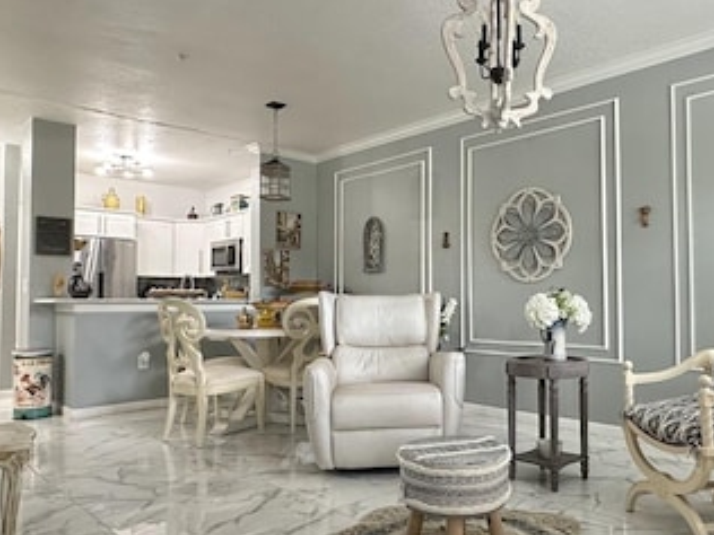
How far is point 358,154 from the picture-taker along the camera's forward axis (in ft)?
20.4

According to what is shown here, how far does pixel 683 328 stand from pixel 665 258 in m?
0.47

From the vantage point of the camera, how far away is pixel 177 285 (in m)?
6.59

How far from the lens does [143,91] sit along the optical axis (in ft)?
15.8

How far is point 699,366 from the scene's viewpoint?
7.92 ft

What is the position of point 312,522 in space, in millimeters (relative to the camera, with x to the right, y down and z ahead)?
(-167, 1099, 2508)

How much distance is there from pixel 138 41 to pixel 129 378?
9.21 ft

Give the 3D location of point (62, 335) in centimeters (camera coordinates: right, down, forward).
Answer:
(-240, 59, 530)

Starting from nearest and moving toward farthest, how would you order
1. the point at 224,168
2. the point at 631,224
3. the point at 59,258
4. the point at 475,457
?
the point at 475,457 < the point at 631,224 < the point at 59,258 < the point at 224,168

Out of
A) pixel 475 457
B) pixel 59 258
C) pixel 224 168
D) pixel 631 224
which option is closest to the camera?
pixel 475 457

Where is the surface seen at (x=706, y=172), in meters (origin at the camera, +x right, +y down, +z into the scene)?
(2.19, -0.59, 3.34)

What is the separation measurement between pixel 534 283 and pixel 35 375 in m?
4.12

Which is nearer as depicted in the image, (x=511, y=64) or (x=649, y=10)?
(x=511, y=64)

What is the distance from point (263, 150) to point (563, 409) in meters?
4.11

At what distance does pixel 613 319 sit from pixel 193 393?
116 inches

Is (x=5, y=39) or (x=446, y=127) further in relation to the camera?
(x=446, y=127)

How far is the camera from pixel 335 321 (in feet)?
11.9

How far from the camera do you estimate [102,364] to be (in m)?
5.20

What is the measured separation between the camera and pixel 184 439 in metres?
4.25

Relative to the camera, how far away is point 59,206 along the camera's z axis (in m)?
5.62

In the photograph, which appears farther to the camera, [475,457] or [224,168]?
[224,168]

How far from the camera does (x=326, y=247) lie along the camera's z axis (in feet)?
21.8

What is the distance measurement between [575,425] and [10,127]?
5.63 meters
